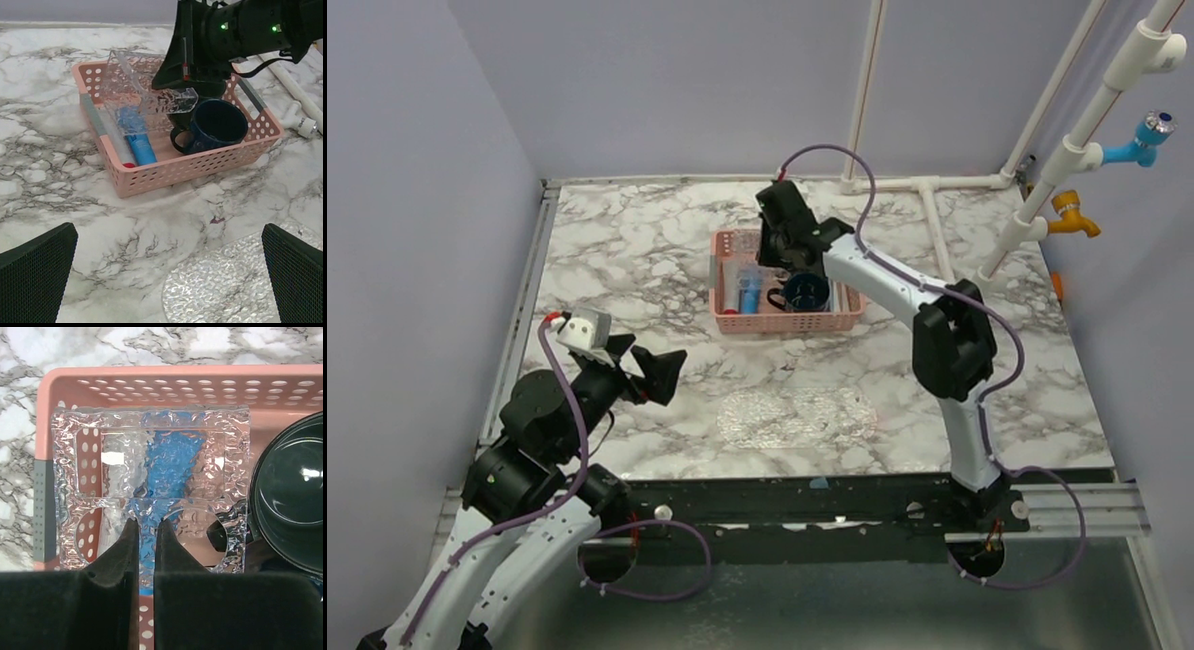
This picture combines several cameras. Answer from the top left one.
Input: How much further along its pointing direction must the tool tip go to reach the level of the small blue tube near <136, 141> in inches?
Output: The approach-axis offset between the TCP and the small blue tube near <136, 141> is 11.5 inches.
Input: sideways offset the small blue tube near <136, 141> vs gripper
Measure in inches.
Output: Taken left-right from the claw, the small blue tube near <136, 141> is located 2.6 inches left.
Input: I'm aiming for the pink basket near <188, 167>: left or right from here?
Output: Relative to the end effector, the pink basket near <188, 167> falls on the right.
Input: Along the line the hand is pointing, how far ahead of the fingertips does the navy mug near <216, 124> lie in inches?
Output: The along-axis distance from the fingertips to the navy mug near <216, 124> works out to 13.5 inches.
Input: Could you work out how far sideways the hand has to go to line up with the navy mug near <216, 124> in inches?
Output: Relative to the jaws, the side-to-side position of the navy mug near <216, 124> is 2.5 inches right.
